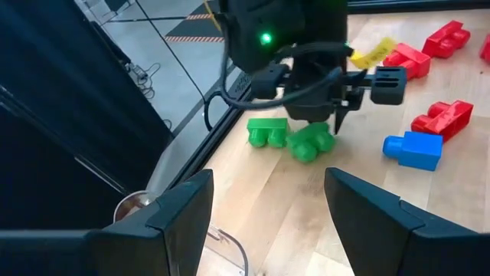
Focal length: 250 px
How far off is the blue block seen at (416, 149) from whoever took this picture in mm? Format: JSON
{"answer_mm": 289}
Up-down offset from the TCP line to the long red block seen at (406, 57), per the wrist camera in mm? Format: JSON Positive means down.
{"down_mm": -47}
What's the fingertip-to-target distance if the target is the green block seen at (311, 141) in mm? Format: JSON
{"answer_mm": 253}
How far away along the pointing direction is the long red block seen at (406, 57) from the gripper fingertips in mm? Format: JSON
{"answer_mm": 323}
